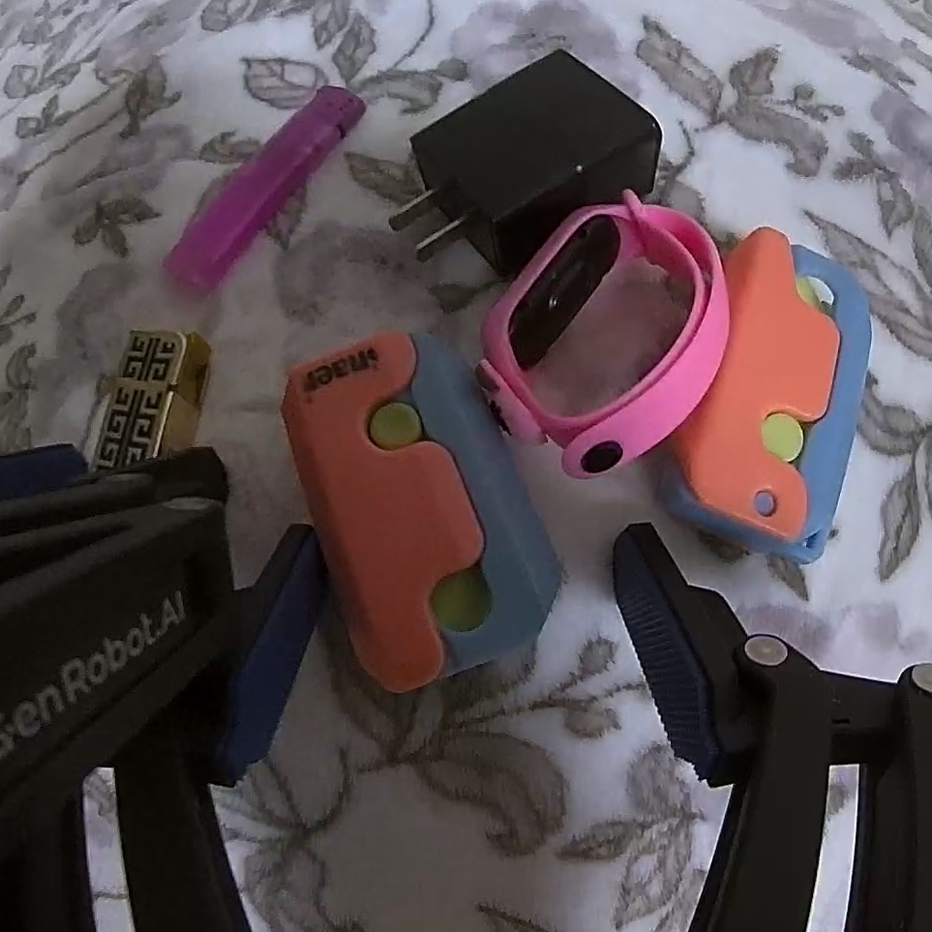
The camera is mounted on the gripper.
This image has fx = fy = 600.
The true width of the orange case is 4.2 cm.
